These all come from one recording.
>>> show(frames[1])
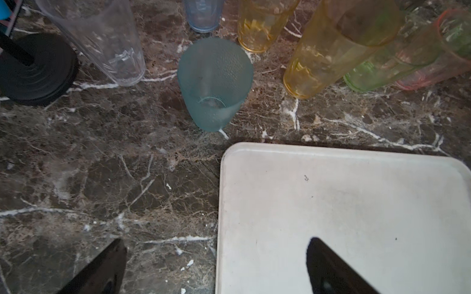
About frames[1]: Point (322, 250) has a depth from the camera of 3.5 inches.
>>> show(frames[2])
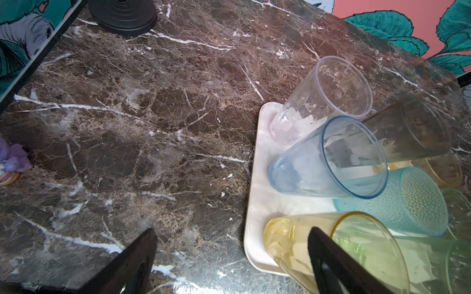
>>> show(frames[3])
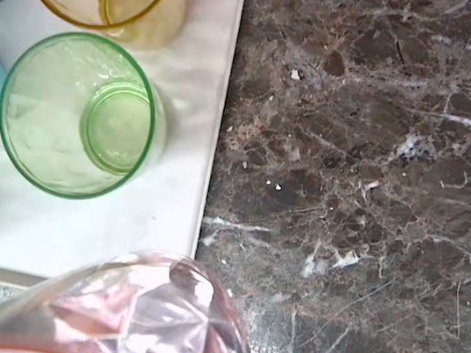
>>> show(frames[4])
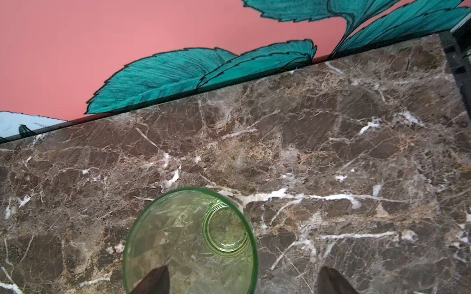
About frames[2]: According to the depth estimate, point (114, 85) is 10.8 inches from the camera.
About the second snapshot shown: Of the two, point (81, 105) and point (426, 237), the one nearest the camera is point (426, 237).
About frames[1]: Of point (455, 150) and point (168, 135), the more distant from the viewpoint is point (455, 150).
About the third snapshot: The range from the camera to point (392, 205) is 13.0 inches.
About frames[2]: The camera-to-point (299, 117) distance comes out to 9.4 inches.
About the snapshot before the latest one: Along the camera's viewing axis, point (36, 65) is 10.3 inches out.
